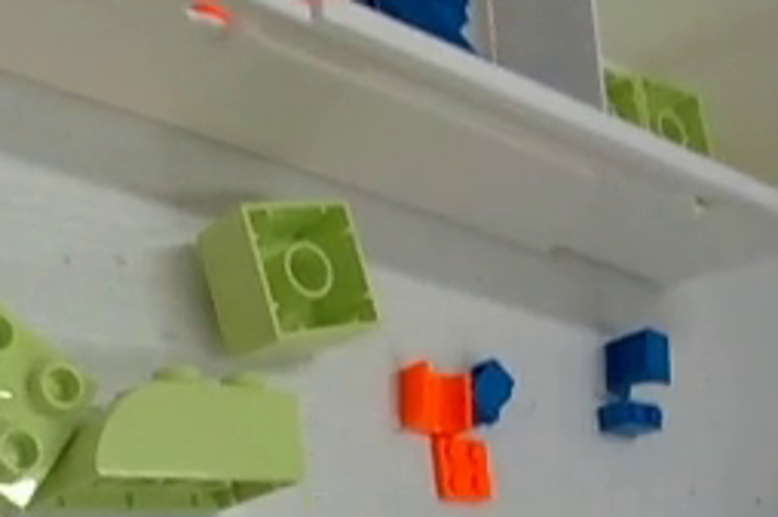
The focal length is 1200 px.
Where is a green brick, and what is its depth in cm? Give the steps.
Location: (286, 276)
Opposite edges: (213, 294), (364, 254)
Size in the image = sqrt((364 - 213)^2 + (294 - 254)^2) = 156 px
Real size: about 3.7 cm
Depth = focal length * real size / size in the image = 1200 * 3.7 / 156 = 28.5 cm
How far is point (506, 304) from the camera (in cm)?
33.7
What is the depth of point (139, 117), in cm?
28.1
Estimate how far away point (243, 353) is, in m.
0.268
